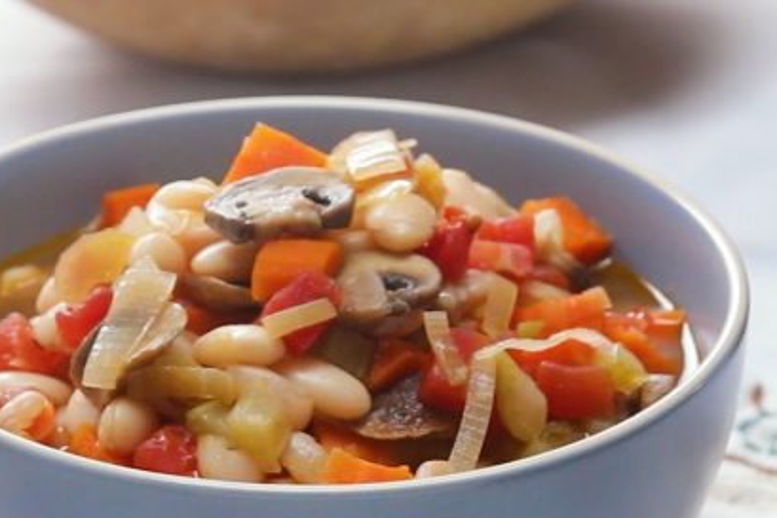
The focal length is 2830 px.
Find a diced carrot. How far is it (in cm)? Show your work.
Pixel: (272, 152)
Edges: (234, 158), (320, 150)
Size in pixels = sqrt((320 - 234)^2 + (158 - 150)^2) = 86 px
True size ≈ 1.5 cm
Distance from the camera = focal length * true size / size in pixels = 2830 * 1.5 / 86 = 49.4 cm
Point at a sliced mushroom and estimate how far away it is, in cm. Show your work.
Pixel: (282, 205)
Edges: (206, 215), (354, 196)
Size in pixels = sqrt((354 - 206)^2 + (215 - 196)^2) = 149 px
True size ≈ 2.5 cm
Distance from the camera = focal length * true size / size in pixels = 2830 * 2.5 / 149 = 47.5 cm
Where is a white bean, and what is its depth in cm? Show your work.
Pixel: (327, 388)
Edges: (284, 361), (367, 410)
Size in pixels = sqrt((367 - 284)^2 + (410 - 361)^2) = 96 px
True size ≈ 1.6 cm
Distance from the camera = focal length * true size / size in pixels = 2830 * 1.6 / 96 = 47.2 cm
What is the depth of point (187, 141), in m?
0.55
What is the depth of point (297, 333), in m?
0.47
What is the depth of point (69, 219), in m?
0.55
